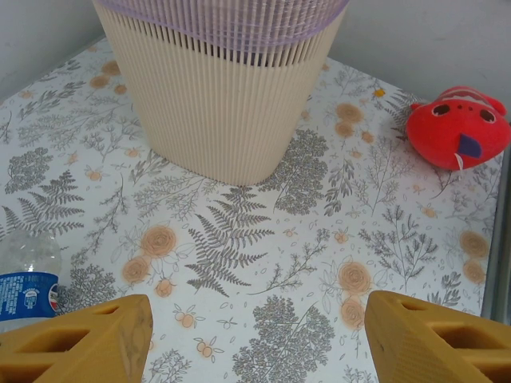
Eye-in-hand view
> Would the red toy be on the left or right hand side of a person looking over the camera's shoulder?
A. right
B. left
A
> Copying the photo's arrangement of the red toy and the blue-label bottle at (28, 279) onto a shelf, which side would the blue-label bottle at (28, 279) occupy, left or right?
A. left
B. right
A
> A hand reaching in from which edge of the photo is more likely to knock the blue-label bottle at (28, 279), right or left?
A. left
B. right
A
